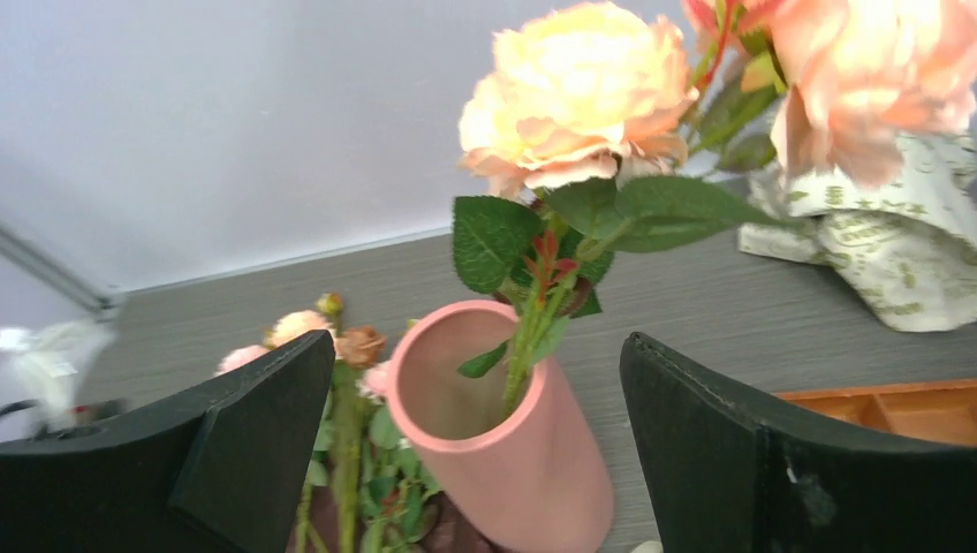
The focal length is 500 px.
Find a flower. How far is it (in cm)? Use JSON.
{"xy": [584, 97], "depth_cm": 13.2}
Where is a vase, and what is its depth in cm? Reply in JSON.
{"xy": [517, 467], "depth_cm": 25.3}
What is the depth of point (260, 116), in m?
0.601
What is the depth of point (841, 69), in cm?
11.0
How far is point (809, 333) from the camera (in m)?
0.499
